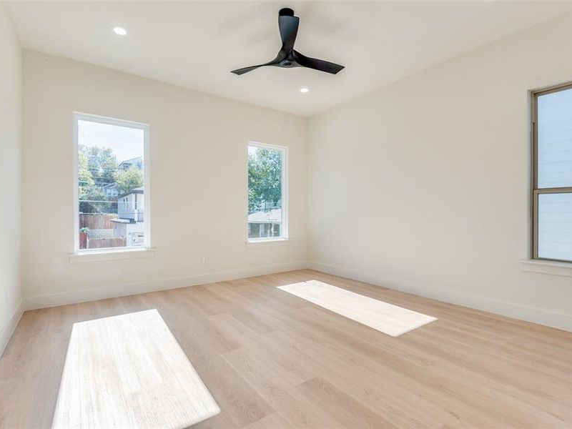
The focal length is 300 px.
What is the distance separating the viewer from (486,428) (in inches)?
61.8

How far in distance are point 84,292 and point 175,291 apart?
1.08 m

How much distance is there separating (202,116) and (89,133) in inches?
60.9

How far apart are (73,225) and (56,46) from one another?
6.62 feet

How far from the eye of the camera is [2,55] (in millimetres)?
2455

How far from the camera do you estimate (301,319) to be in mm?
3133

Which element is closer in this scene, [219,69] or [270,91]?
[219,69]

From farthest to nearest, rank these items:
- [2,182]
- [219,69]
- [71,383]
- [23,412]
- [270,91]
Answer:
[270,91] > [219,69] > [2,182] > [71,383] > [23,412]

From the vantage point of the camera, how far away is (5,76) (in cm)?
253

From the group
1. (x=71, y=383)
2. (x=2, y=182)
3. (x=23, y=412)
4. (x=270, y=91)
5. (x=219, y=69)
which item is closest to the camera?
(x=23, y=412)

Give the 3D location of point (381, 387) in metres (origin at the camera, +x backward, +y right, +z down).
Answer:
(-1.94, 0.61, 1.11)

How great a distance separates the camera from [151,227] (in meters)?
4.11

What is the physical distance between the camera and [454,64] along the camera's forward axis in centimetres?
364

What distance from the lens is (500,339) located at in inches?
104

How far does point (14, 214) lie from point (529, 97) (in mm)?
5356

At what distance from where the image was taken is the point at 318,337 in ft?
8.82

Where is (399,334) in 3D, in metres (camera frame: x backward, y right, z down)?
(-2.77, 1.04, 1.10)

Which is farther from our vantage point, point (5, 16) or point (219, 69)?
point (219, 69)

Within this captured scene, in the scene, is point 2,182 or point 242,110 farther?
point 242,110

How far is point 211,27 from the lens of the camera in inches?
116

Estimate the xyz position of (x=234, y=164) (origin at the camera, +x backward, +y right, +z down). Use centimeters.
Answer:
(-492, -86, -84)

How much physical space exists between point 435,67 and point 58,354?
4.97m

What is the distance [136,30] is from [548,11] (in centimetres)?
394
